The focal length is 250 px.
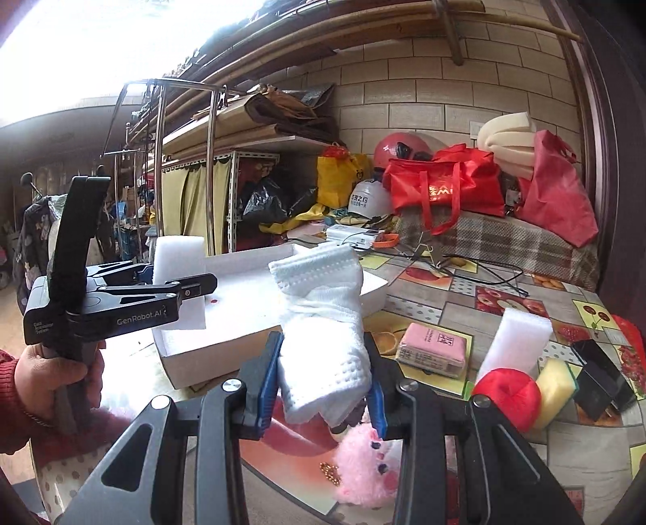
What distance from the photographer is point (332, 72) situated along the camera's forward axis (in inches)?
41.20

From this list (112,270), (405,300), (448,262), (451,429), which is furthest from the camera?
(448,262)

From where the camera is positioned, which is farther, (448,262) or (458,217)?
(458,217)

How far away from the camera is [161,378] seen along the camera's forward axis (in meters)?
0.20

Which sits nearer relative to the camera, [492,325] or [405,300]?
[492,325]

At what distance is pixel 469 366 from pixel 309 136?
979 mm

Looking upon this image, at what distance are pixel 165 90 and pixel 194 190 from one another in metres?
0.74

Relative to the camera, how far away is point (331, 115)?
1.14m

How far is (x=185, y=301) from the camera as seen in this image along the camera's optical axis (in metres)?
0.20

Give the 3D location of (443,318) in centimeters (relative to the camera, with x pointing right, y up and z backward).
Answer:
(17.8, -6.4, -32.4)

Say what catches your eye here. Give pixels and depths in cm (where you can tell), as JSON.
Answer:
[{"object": "foam block", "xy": [177, 258], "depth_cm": 19.9}, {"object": "folded white towel", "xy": [323, 327], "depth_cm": 10.3}, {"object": "pink plush toy", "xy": [363, 468], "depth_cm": 10.5}, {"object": "pink packet", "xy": [434, 349], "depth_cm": 22.0}, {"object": "red ball", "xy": [508, 397], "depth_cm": 13.1}, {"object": "black box", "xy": [601, 380]}]

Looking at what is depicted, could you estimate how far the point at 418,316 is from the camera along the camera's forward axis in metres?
0.33

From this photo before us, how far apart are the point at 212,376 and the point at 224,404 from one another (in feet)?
0.55

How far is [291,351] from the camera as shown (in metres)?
0.10

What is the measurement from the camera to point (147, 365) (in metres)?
0.21

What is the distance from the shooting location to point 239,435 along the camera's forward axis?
0.06 m

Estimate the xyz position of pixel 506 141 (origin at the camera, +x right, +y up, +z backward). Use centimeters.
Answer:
(59.8, 42.3, -54.4)

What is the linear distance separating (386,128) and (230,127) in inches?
27.66
